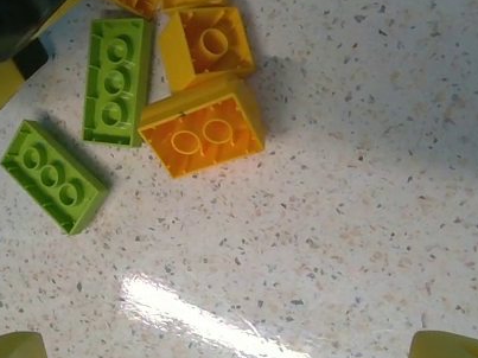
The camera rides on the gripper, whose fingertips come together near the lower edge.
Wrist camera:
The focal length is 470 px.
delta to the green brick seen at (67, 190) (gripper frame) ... 0.086 m to the left, then 0.044 m down, then 0.157 m forward
